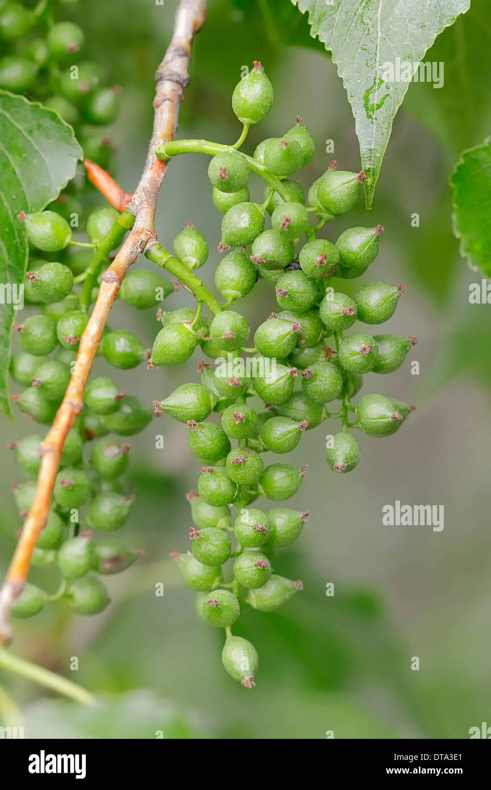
What's the range from the camera to the green stem at pixel 183,275? 174 mm
How far should the jaws open to grab the green stem at pixel 183,275? 2 mm
